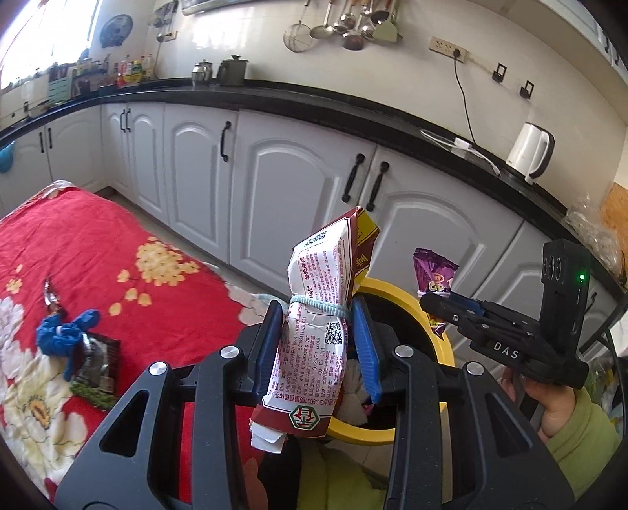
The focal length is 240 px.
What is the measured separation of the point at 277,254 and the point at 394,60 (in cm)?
94.6

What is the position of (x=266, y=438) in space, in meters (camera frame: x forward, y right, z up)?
(0.088, -0.023, -0.091)

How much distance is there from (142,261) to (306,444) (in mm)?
325

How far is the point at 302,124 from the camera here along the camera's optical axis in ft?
1.749

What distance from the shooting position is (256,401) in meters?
0.067

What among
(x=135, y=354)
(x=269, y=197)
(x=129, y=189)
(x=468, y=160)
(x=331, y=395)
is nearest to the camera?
(x=331, y=395)

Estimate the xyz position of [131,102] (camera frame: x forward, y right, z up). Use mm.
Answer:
(735, -866, 700)

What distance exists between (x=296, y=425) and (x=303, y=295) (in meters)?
0.065

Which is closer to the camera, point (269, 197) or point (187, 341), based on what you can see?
point (187, 341)

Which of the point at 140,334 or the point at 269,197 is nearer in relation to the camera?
the point at 140,334

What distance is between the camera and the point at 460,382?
2.51 inches

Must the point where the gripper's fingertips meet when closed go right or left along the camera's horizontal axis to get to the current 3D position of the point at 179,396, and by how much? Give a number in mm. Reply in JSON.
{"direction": "left", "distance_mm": 47}

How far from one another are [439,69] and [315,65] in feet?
1.861

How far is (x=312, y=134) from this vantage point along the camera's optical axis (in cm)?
53.7

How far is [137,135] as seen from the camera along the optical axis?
818 millimetres

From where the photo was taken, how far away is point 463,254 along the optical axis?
20.34 inches

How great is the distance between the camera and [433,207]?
50.1 centimetres

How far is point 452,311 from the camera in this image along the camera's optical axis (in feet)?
0.570

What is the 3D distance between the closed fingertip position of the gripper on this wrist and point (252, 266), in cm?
78.0

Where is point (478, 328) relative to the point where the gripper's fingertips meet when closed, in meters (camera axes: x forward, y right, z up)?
(0.009, 0.120, -0.022)

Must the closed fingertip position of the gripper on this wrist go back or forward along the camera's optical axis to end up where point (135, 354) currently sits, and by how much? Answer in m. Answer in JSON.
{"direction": "forward", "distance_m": 0.040}

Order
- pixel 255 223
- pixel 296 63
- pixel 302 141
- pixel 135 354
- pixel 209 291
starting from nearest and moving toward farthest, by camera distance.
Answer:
pixel 135 354 < pixel 209 291 < pixel 302 141 < pixel 255 223 < pixel 296 63

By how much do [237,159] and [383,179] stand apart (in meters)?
0.427

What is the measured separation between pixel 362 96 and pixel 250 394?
1.139 meters

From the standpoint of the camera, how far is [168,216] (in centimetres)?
98.5

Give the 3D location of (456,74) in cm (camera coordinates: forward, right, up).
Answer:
(66.5, 59.0, 72.4)

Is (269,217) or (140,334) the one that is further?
(269,217)
